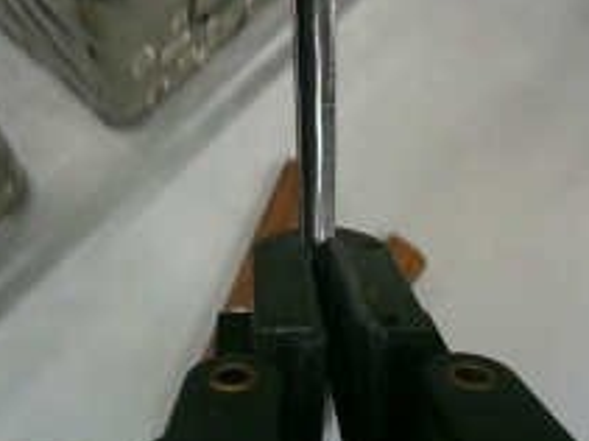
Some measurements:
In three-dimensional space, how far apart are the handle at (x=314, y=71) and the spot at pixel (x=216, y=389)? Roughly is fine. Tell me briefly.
Around 46 millimeters.
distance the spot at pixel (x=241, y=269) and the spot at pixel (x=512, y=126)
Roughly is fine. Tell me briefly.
Roughly 127 millimeters in a straight line.
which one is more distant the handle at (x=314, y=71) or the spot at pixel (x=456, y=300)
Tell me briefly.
That's the spot at pixel (x=456, y=300).
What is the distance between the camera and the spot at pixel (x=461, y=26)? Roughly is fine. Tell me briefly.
I'd estimate 260 millimeters.
